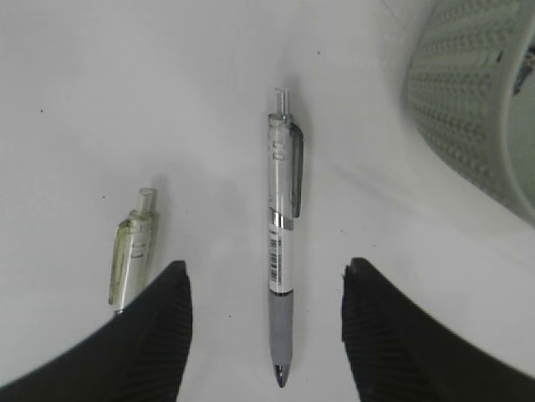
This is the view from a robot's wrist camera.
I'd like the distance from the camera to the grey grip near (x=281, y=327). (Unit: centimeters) 20.0 cm
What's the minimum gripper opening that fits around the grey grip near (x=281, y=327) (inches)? 0.4 in
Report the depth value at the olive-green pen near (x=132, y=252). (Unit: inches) 7.3 in
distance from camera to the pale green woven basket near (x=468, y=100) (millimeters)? 109 mm
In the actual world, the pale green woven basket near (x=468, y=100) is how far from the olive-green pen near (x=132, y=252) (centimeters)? 14.6 cm
